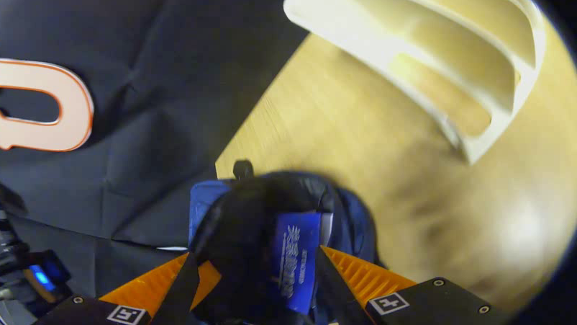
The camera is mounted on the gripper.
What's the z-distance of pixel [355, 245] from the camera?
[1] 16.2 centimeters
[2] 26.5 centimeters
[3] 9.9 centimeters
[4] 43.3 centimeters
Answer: 2
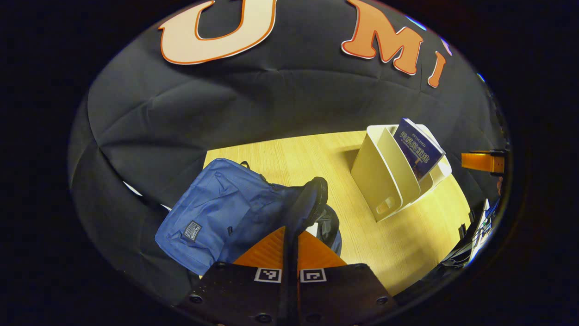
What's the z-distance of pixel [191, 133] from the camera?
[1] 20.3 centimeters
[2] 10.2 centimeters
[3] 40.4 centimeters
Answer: 3
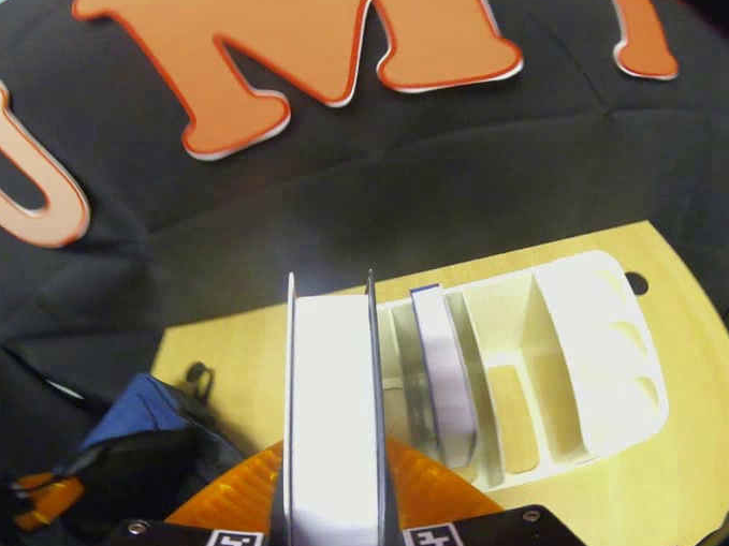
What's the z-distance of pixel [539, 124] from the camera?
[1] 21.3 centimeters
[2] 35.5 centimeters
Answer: 2
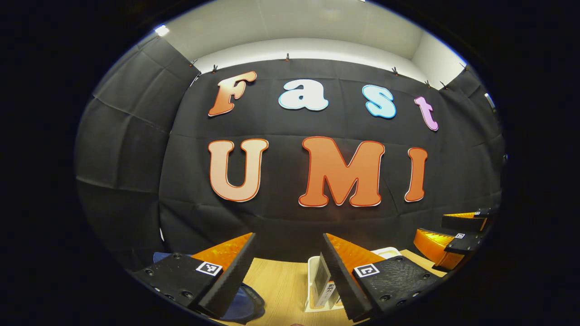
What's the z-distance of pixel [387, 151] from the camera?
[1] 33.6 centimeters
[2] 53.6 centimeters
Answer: 2
